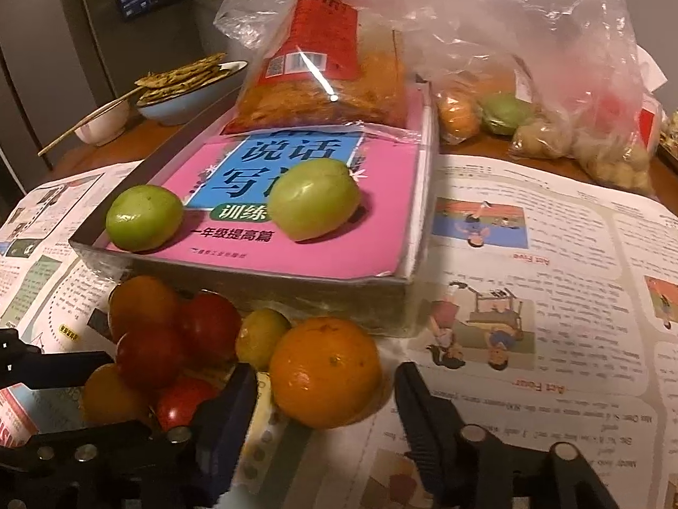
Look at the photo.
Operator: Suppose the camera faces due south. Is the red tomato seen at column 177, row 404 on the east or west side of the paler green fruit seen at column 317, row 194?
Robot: East.
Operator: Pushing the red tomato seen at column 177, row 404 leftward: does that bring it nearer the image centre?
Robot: No.
